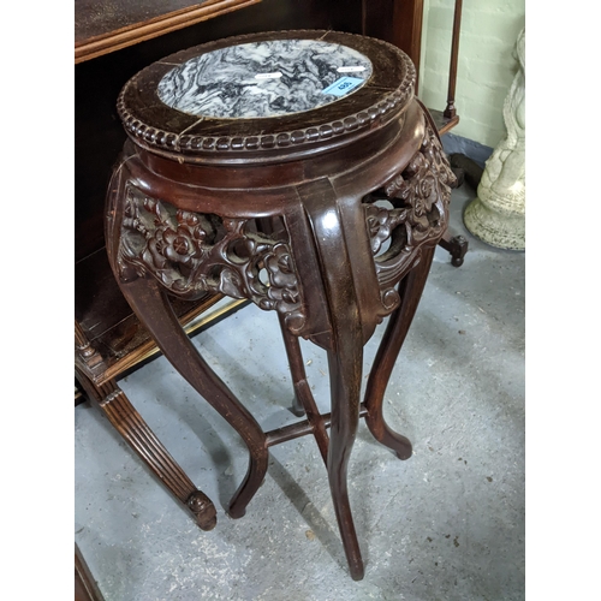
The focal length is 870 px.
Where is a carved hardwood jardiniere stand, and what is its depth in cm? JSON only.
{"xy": [284, 219], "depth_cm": 104.9}
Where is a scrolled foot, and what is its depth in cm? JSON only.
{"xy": [202, 510], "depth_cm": 156.0}
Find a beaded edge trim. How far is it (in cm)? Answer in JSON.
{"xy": [268, 138], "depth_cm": 101.7}
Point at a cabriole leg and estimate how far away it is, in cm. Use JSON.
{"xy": [391, 356], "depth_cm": 145.2}
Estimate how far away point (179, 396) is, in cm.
188.9
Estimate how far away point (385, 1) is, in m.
1.96
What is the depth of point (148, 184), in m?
1.11
